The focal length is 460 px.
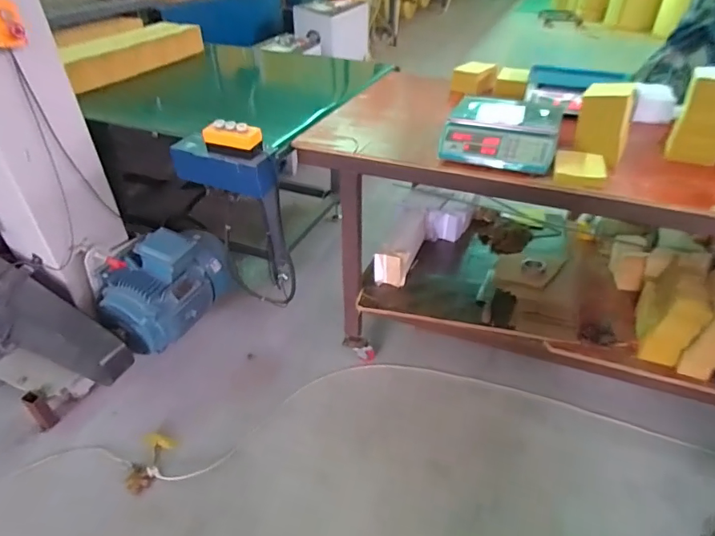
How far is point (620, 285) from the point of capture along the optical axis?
1672 millimetres

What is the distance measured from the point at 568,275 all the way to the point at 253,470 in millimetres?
1179

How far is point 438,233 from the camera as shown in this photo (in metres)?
1.891

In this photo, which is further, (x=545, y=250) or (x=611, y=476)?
(x=545, y=250)

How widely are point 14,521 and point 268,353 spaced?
37.18 inches

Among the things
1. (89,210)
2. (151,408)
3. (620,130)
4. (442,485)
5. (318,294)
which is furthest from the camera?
(318,294)

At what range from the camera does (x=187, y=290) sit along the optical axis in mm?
1655

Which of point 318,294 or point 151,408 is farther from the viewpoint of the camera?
point 318,294

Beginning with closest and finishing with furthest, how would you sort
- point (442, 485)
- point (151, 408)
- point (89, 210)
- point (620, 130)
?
point (620, 130) < point (442, 485) < point (89, 210) < point (151, 408)

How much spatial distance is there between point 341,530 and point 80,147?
4.675ft

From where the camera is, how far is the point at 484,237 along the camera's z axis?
1933 millimetres

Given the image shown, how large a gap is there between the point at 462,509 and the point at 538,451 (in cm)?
27.8

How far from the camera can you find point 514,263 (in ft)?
5.138

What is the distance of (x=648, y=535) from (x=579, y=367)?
464 millimetres

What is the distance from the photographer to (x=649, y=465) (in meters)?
1.322

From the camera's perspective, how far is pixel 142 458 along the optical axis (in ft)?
4.835

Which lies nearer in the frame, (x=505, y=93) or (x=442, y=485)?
(x=442, y=485)

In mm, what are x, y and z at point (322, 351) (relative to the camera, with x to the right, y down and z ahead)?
(-162, 385, 2141)

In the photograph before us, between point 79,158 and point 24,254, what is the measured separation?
1.186ft

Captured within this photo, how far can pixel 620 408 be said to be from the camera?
140.4cm

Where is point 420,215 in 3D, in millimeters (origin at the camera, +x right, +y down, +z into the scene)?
(259, -216, 1901)

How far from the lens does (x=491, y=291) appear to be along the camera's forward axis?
163.8 centimetres

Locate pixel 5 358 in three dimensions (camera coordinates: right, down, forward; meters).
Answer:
(-1.269, 0.325, 1.662)
